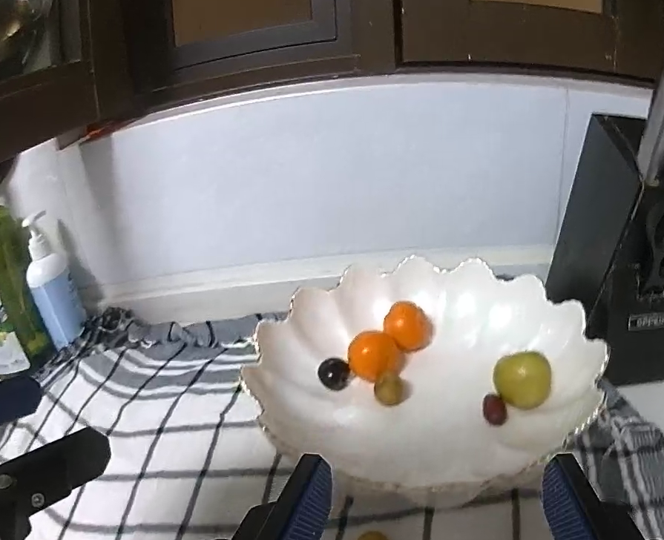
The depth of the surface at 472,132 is 17.6in.
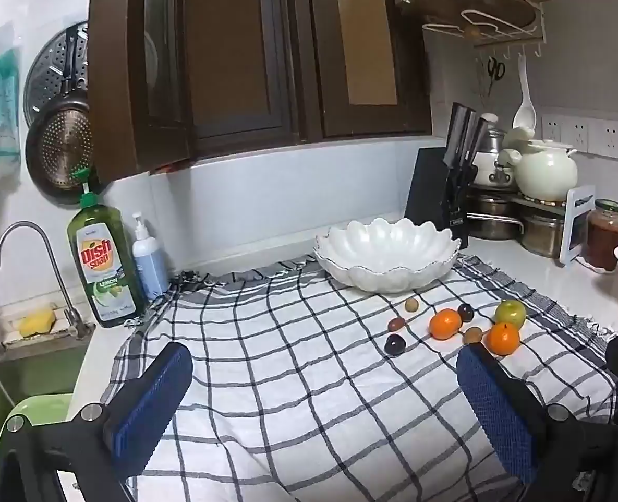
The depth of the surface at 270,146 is 29.9in.
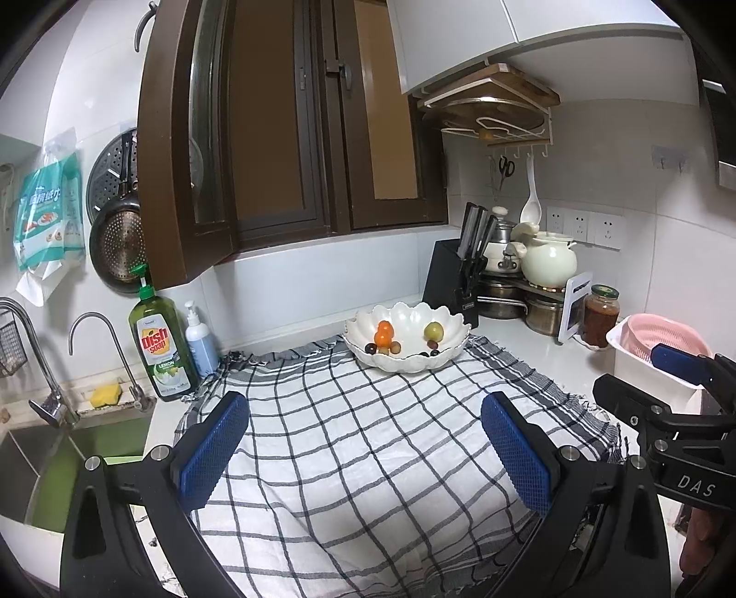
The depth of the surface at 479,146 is 29.0in.
